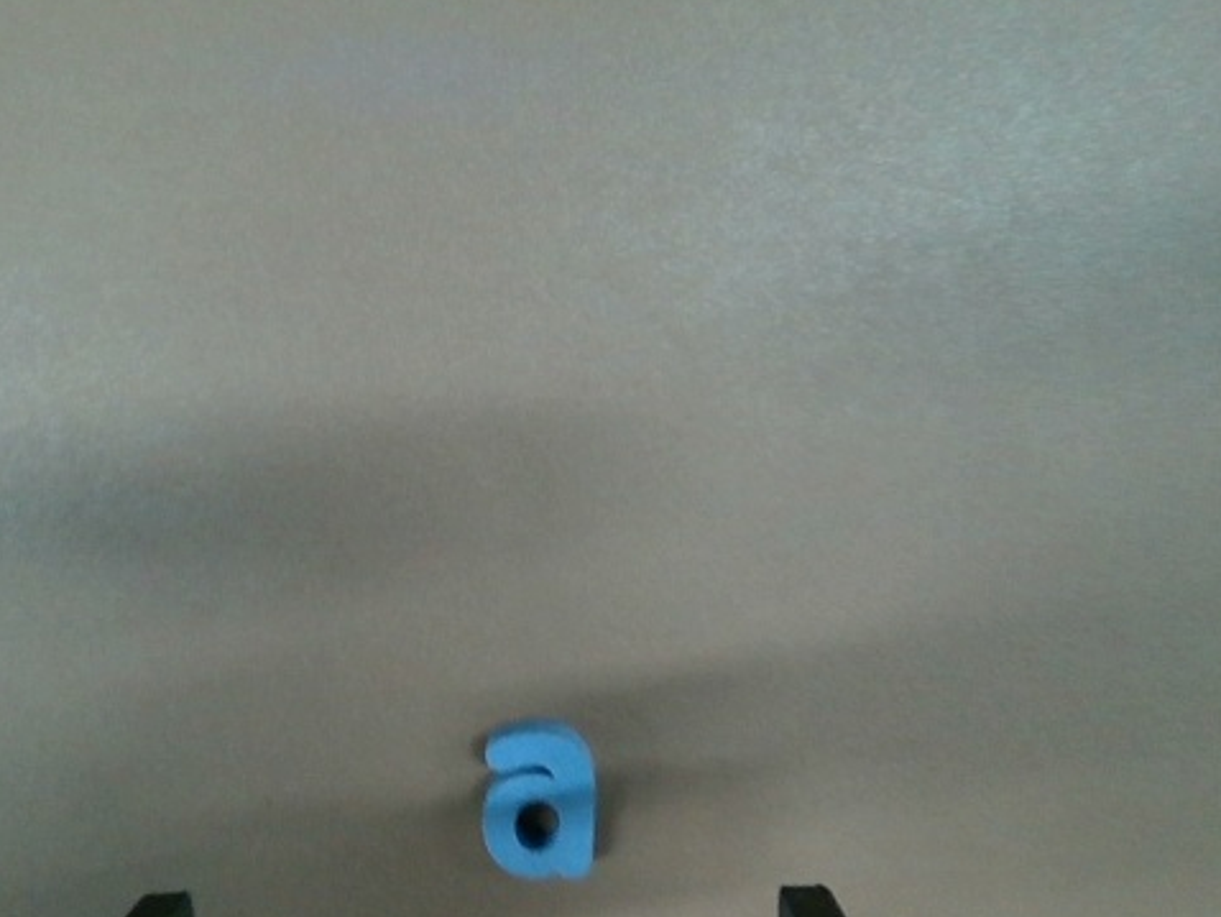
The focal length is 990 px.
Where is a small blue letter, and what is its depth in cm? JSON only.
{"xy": [540, 800], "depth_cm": 20.9}
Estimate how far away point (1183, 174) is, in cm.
19.3
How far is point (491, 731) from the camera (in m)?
0.21
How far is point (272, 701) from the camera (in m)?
0.21
